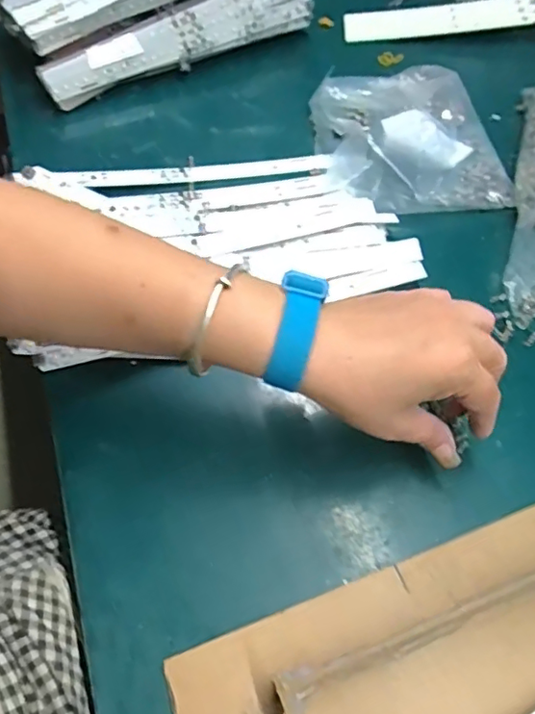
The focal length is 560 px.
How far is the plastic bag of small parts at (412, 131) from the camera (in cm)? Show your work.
Opposite edges: (315, 151), (496, 151)
True span ≈ 16.2 cm
Apparent span = 496 − 315 = 181 px
Depth = focal length × true span / apparent span = 560 × 16.2 / 181 = 50.1 cm
